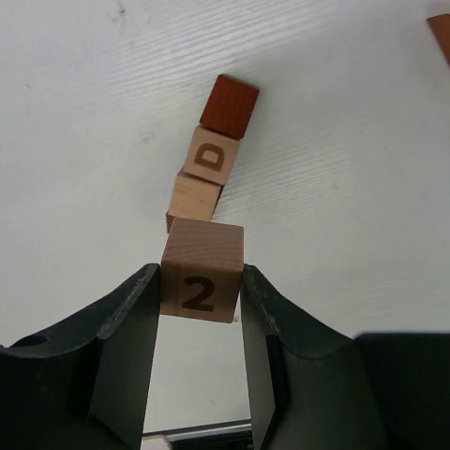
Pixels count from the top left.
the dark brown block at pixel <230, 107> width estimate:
1.1 inches
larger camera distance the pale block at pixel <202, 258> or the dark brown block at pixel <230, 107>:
The dark brown block
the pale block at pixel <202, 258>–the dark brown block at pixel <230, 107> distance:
5.1 inches
